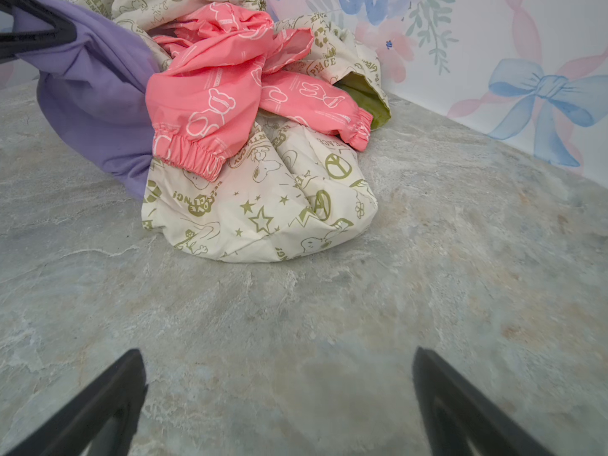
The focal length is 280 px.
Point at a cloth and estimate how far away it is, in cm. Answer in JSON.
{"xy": [97, 70], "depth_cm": 25.8}
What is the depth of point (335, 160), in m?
0.328
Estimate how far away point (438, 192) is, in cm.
35.6
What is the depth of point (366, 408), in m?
0.210
